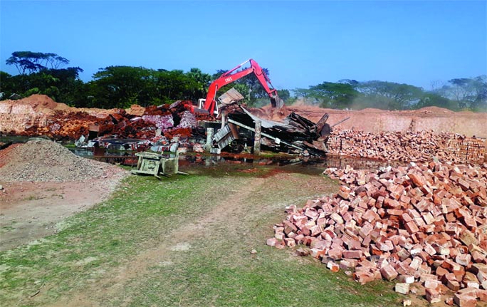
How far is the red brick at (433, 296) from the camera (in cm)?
456.2
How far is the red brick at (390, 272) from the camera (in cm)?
507.0
